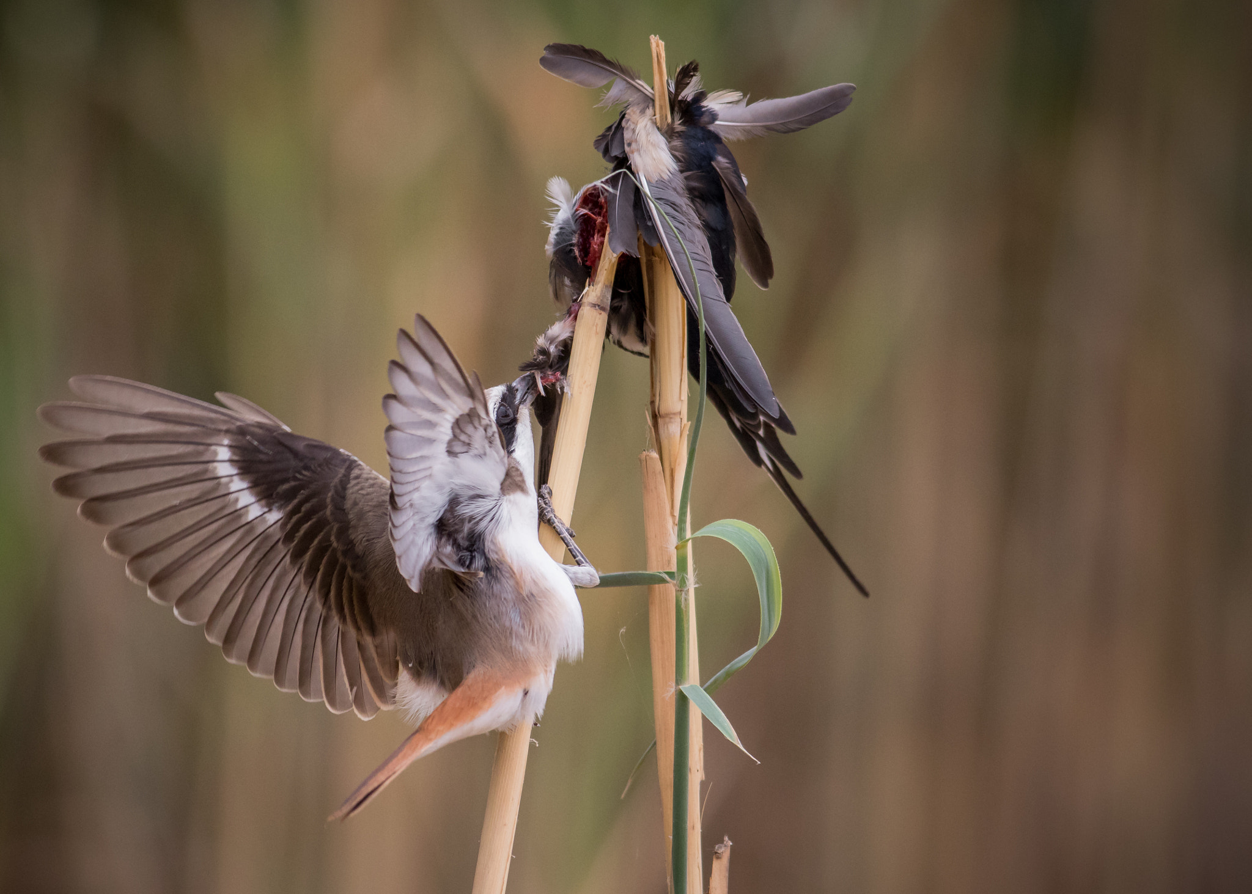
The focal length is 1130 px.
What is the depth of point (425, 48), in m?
0.39
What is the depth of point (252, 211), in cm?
38.9
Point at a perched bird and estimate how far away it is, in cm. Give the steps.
Location: (341, 542)
Edges: (40, 415), (581, 636)
Span in pixels = √((581 - 40)² + (636 - 415)²) = 584 px
Physical span ≈ 14.0 cm
Distance from the camera = focal length × physical span / span in pixels = 1130 × 14.0 / 584 = 27.1 cm
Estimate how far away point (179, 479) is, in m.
0.28
